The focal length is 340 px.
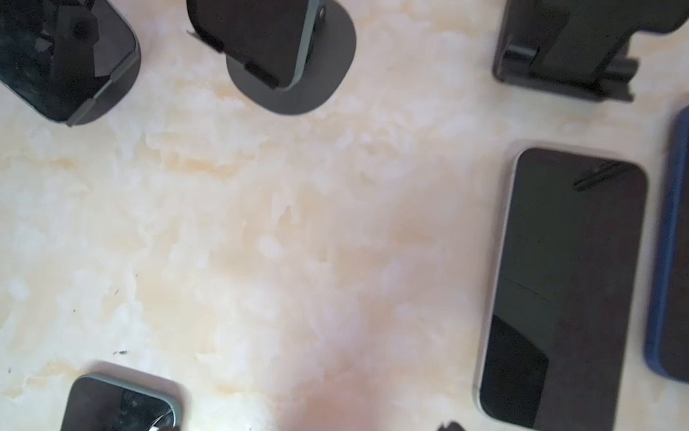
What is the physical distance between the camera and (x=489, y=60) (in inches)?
9.33

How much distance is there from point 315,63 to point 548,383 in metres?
0.224

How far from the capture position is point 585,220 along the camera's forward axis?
0.686 feet

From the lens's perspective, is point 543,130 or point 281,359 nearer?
point 281,359

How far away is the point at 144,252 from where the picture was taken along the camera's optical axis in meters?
0.210

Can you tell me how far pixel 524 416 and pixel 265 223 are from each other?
0.179 m

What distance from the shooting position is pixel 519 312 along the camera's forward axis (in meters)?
0.200

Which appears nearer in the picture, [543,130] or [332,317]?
[332,317]

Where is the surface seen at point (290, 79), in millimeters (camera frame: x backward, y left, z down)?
(-177, 28, -63)

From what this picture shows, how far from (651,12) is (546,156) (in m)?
0.069

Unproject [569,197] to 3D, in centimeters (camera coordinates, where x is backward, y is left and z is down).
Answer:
(-21.1, -12.4, -0.8)

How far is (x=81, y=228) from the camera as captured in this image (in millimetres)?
212

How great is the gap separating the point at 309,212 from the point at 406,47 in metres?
0.118

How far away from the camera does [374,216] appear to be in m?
0.217

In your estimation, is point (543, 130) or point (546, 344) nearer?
point (546, 344)

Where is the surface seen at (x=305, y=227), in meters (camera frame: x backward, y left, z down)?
(-0.215, 0.026, 0.008)

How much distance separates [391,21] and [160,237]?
201mm

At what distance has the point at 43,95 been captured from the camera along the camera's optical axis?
18.3cm

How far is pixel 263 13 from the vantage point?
0.163 metres

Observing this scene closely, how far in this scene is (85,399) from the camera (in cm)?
18.3

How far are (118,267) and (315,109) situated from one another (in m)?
0.161
